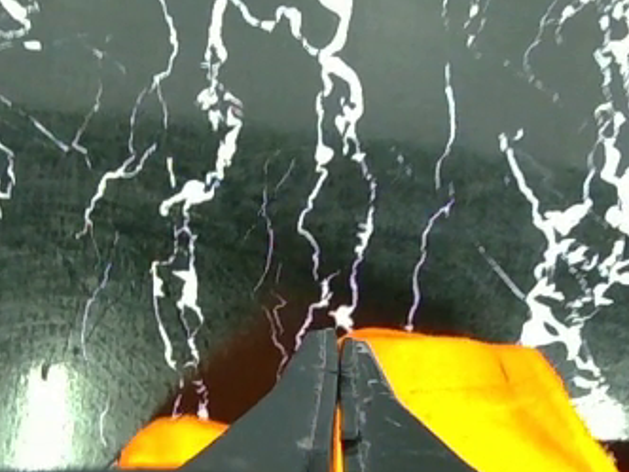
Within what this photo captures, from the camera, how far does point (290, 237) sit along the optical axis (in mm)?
311

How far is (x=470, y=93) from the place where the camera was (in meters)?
0.323

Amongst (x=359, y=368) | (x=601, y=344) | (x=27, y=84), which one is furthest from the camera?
(x=601, y=344)

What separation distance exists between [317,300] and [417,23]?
5.01 inches

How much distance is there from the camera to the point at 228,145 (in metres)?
0.310

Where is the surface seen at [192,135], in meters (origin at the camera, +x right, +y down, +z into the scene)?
(-0.050, -0.041, 0.309)

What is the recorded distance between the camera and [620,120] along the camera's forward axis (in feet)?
1.084

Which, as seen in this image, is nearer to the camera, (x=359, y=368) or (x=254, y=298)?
(x=359, y=368)

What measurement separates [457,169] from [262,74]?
93 mm

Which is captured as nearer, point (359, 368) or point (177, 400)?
point (359, 368)

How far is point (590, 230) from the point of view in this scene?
326mm

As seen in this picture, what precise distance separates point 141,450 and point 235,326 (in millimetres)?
61

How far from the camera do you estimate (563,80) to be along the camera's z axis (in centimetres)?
32.8

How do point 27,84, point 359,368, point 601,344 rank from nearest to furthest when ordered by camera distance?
1. point 359,368
2. point 27,84
3. point 601,344

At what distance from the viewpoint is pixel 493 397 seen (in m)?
0.283

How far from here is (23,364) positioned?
0.975ft

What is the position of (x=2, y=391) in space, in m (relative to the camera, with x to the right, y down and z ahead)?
(-0.123, 0.062, 0.296)

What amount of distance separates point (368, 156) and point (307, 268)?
54 millimetres

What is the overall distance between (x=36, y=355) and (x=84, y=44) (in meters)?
0.126

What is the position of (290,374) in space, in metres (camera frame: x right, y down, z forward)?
(-0.004, 0.022, 0.118)

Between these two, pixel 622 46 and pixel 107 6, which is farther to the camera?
pixel 622 46

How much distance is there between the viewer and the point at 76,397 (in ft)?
0.980

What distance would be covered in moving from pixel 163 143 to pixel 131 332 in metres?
0.078
